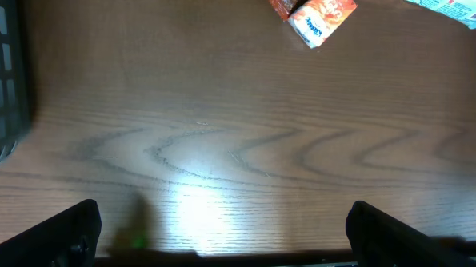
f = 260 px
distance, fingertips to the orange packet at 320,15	31.0 centimetres
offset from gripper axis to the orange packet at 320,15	right 12.3 centimetres; up 5.1 centimetres
